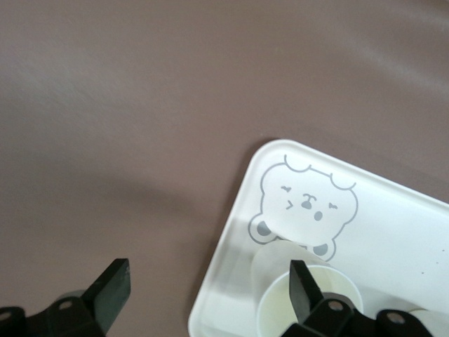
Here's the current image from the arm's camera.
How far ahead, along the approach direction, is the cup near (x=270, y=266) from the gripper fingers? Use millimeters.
53mm
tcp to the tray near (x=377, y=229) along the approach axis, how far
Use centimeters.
11.0cm
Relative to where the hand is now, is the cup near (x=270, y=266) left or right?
Right
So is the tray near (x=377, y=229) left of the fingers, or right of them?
Right
